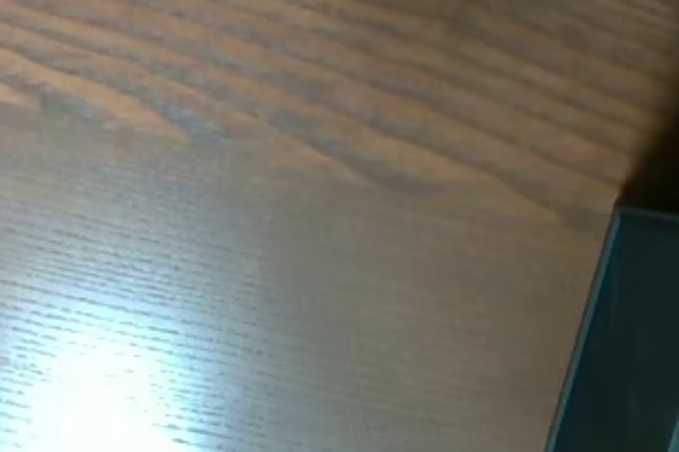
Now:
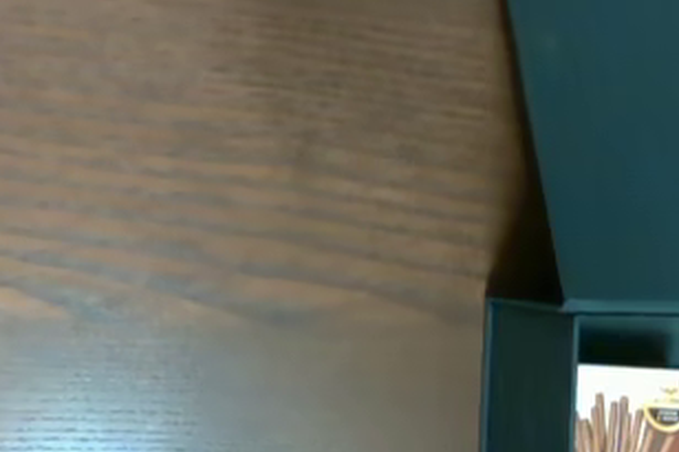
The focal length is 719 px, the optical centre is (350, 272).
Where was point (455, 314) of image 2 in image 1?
[579, 218]
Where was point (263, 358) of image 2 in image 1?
[373, 222]
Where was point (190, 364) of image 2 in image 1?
[298, 214]
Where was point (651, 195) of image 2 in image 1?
out of view
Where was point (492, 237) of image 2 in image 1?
[638, 144]
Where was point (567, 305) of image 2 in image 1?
out of view
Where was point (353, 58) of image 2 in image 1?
out of view
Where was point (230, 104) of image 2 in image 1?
out of view
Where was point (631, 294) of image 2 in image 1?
out of view
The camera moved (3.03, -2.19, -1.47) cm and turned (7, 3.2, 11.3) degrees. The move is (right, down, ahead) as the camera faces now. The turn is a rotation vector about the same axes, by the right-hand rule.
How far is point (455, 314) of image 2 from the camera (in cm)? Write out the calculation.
Match in image 1: (579, 218)
Lens distortion: small
Corrected for the turn = (579, 218) rotated by (-7, -3.2, -11.3) degrees = (529, 267)
Shift in x = 529 − 455 = 74 px
Pixels from centre = 529 − 350 = 179 px
Depth = (focal length × move right − pixels from centre × move ahead) / shift = (719 × 3.03 − 179 × (-1.47)) / 74 = (2178.57 − (-263.13)) / 74 = 2441.7 / 74 = 33.0 cm
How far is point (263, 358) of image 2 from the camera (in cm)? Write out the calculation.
Match in image 1: (373, 222)
Lens distortion: small
Corrected for the turn = (373, 222) rotated by (-7, -3.2, -11.3) degrees = (331, 310)
Shift in x = 331 − 263 = 68 px
Pixels from centre = 331 − 350 = -19 px
Depth = (focal length × move right − pixels from centre × move ahead) / shift = (719 × 3.03 − (-19) × (-1.47)) / 68 = (2178.57 − 27.93) / 68 = 2150.64 / 68 = 31.6 cm
